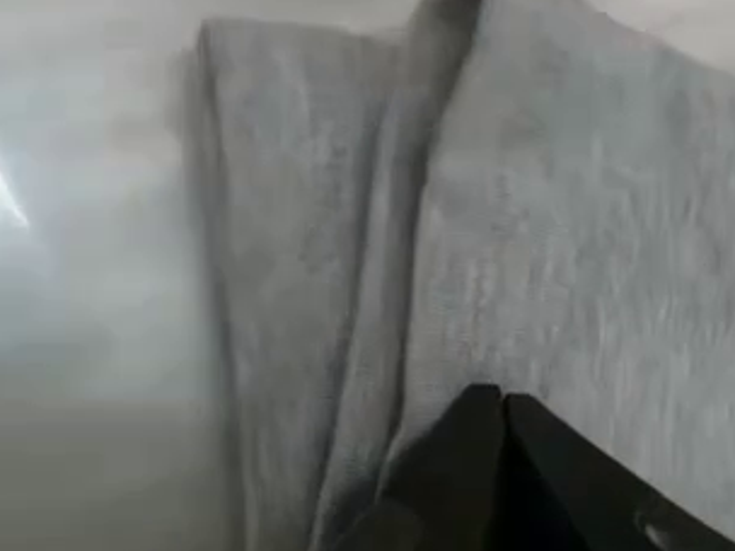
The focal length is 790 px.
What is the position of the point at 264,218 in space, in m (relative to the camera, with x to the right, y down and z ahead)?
(-0.013, -0.007, 0.104)

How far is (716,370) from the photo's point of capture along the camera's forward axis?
126mm

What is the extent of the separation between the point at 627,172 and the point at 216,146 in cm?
6.3

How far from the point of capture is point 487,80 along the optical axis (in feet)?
0.37

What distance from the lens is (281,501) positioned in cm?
10.3

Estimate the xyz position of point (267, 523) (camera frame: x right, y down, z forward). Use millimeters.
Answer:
(-13, 33, 103)

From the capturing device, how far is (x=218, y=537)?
0.10 metres

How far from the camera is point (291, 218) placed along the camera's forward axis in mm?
105

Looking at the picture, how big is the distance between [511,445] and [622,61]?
66 mm

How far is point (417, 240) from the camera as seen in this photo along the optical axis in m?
0.11

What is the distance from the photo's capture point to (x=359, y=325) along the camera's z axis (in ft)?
0.35

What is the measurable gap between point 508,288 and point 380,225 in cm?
2.1

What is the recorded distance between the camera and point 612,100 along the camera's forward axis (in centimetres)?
12.0

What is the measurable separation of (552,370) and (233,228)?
5.1 centimetres

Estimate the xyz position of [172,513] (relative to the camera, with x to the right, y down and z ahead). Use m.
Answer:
(-0.025, 0.031, 0.103)

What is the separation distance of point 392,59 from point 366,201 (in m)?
0.02

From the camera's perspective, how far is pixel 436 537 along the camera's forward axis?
0.216ft

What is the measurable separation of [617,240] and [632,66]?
2.8 cm
